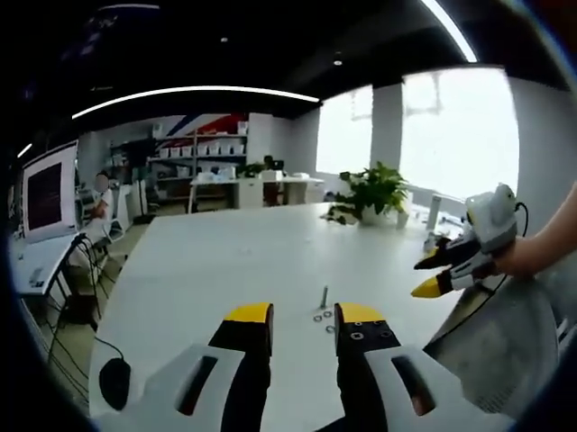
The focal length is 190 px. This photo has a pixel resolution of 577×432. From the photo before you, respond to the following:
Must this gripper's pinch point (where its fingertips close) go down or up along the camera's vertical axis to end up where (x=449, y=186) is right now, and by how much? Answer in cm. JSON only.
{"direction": "up", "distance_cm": 47.4}

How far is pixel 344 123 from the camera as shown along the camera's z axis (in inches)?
134.80

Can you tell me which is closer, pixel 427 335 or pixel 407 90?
pixel 427 335

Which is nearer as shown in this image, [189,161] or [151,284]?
[151,284]

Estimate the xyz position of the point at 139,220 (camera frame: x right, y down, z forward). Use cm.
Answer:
(-319.2, -0.3, 274.5)

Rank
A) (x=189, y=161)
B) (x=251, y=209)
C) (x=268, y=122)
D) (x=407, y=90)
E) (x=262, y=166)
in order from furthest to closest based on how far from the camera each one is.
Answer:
(x=268, y=122) → (x=189, y=161) → (x=262, y=166) → (x=407, y=90) → (x=251, y=209)

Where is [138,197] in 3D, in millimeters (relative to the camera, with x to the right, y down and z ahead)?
(-3085, -446, 2604)

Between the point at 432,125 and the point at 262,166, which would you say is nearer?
the point at 432,125

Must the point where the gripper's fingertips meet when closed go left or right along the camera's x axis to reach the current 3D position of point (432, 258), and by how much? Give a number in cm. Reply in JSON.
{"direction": "right", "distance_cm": 21.7}

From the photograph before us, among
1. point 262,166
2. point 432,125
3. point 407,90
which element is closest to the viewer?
point 432,125

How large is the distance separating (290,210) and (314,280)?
0.773 metres

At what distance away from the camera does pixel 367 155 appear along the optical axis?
3.029 m

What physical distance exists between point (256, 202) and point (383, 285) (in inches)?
109.10

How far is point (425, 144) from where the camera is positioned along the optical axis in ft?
6.517

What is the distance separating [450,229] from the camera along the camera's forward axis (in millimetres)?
1054

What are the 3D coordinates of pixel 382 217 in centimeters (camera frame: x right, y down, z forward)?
(47.1, -2.2, 104.2)

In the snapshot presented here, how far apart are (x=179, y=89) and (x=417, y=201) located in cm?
454.7

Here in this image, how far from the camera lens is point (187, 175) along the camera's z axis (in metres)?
4.312

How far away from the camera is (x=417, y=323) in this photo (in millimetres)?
327

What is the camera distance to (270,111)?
4.981 meters

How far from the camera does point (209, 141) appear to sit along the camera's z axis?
14.493ft

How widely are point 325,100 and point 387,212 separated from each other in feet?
12.814

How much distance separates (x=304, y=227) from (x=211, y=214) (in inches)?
21.94

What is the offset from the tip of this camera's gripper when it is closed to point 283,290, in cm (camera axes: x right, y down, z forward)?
(-4.3, 12.3, 33.1)

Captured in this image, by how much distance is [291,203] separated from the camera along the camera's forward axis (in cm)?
404.2

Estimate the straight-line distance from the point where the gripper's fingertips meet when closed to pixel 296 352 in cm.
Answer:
23.9

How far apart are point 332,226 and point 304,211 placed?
318 mm
